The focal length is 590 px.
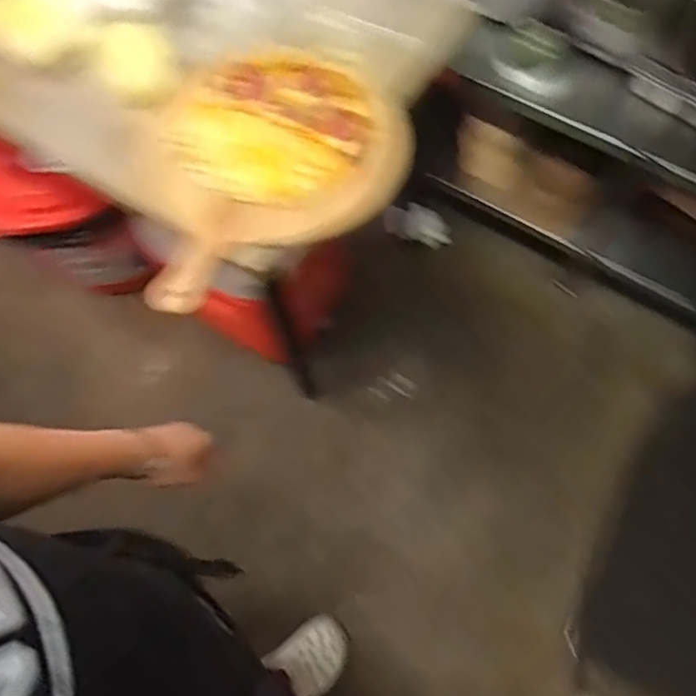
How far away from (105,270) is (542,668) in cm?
134.4

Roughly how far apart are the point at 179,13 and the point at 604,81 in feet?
2.60

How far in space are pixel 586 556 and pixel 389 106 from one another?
1.09 m

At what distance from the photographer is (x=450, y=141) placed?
4.715ft

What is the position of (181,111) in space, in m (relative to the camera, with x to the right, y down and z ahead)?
(-0.237, -0.342, 0.854)

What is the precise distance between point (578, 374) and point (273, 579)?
88.8 cm

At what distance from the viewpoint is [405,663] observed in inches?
54.87

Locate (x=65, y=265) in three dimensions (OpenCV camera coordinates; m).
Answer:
(-0.795, -0.240, 1.755)

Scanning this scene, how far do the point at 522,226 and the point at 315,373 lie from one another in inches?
26.25

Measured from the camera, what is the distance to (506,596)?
4.538ft

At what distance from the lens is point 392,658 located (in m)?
1.40

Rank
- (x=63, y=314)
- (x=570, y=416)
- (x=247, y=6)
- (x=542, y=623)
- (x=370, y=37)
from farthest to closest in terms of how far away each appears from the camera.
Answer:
(x=63, y=314) > (x=570, y=416) > (x=542, y=623) > (x=247, y=6) > (x=370, y=37)

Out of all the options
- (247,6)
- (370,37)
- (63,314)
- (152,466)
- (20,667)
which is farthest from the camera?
(63,314)

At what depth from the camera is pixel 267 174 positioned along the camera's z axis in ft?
2.59

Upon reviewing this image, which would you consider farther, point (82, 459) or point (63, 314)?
point (63, 314)

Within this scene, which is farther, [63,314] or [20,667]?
[63,314]

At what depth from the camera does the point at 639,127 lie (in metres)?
1.05

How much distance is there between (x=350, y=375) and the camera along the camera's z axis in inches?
60.68

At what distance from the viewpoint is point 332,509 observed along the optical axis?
1.46 meters

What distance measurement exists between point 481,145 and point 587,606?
1108 millimetres

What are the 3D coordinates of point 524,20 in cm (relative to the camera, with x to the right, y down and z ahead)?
(34.7, -64.8, 109.3)

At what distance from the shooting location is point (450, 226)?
159.2 centimetres

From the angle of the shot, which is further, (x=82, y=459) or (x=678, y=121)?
(x=678, y=121)
